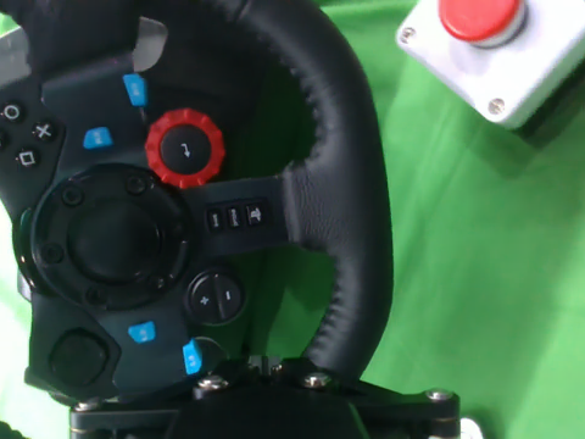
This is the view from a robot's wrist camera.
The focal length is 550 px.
Prompt: Based on this photo, what's the distance between point (15,416) and the hub near (112,238)?
Response: about 42.3 centimeters

Prompt: What distance is the hub near (112,238) from the camera at?
Response: about 25.1 centimeters

Prompt: Range to point (15,416)?
Response: about 56.6 centimeters

Prompt: How far is it from point (223,39) over to point (268,148)?
Response: about 7.9 centimeters

Prompt: Guess how far point (463,281) is from the lens.
Response: about 33.1 centimeters

